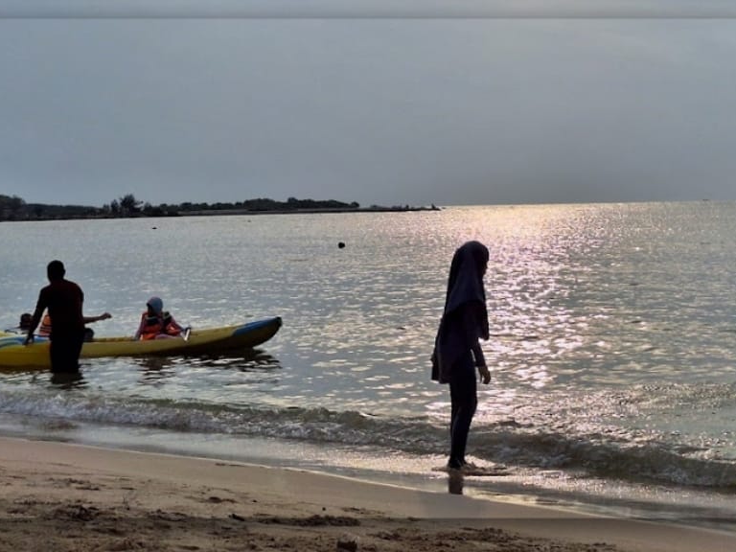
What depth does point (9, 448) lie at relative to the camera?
8.34m

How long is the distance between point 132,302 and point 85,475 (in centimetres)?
2508

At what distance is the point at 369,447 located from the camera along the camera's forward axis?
8.99 metres

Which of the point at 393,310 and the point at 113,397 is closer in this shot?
the point at 113,397

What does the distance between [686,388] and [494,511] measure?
727 cm

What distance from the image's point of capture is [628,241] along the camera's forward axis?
71700mm

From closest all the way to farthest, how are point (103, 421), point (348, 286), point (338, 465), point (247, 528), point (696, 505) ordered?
point (247, 528) < point (696, 505) < point (338, 465) < point (103, 421) < point (348, 286)

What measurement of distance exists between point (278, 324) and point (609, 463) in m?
10.3

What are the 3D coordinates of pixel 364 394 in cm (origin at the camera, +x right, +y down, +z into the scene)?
(-4, 152, 1246)

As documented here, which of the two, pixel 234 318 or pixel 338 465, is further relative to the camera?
pixel 234 318

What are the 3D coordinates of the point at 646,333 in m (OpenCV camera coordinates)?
(5.77, 1.18, 19.90)

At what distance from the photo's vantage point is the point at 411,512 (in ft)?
19.3

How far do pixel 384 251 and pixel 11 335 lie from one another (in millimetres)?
49534

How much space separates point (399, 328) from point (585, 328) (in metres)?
4.11

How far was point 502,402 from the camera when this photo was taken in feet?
37.3

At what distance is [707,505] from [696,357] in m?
9.65

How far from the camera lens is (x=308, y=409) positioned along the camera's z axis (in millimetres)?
10901

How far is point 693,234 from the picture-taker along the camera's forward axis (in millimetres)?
75808

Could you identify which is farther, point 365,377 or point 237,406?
point 365,377

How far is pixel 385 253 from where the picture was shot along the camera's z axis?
6287 centimetres

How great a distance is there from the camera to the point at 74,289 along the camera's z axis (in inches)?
433

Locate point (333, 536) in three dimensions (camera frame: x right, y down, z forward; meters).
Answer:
(-0.18, 1.34, 4.97)

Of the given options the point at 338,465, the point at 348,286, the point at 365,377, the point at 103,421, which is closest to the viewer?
the point at 338,465
